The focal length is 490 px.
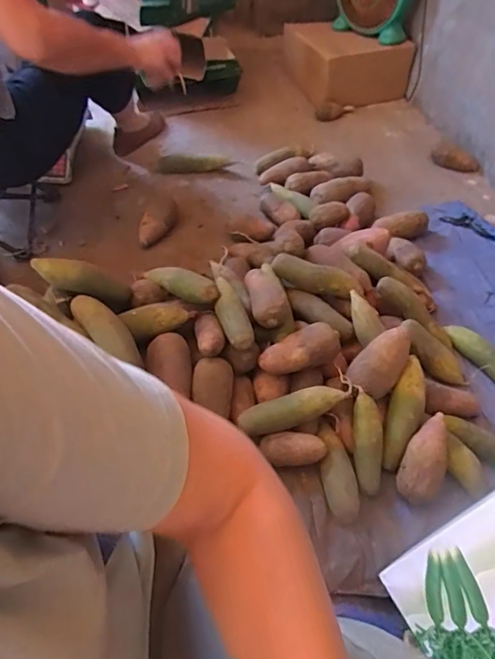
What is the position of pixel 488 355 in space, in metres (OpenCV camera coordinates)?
(0.496, 0.054, 1.001)

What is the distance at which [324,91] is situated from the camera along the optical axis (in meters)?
1.59

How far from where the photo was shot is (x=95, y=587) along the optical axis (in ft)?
0.85

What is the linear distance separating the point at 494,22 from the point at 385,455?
1193 mm

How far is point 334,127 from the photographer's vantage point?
155.7 cm

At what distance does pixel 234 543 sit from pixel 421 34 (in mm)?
1718

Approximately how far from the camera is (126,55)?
895mm

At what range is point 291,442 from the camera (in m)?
0.85

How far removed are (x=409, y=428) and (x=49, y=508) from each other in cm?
76.1

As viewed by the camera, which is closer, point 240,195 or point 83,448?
point 83,448

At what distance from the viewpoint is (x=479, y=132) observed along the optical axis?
143.5 cm

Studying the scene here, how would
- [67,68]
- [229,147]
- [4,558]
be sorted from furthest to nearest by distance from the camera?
[229,147] → [67,68] → [4,558]

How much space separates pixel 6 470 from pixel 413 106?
179.5 centimetres

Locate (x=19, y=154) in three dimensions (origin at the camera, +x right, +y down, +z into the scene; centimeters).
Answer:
(-51.2, -39.4, 109.2)

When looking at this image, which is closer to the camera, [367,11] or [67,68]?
[67,68]

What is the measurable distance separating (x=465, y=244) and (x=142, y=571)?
1.18 m

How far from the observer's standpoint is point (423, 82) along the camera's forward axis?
5.258 feet

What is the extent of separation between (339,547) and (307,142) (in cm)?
121.8

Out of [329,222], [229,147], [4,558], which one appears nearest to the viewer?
[4,558]

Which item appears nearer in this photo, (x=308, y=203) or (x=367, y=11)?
(x=308, y=203)

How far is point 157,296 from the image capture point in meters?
0.98

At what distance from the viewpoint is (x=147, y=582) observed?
39.9cm

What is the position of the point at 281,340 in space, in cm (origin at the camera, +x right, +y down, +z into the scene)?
(6.5, 2.1, 93.7)
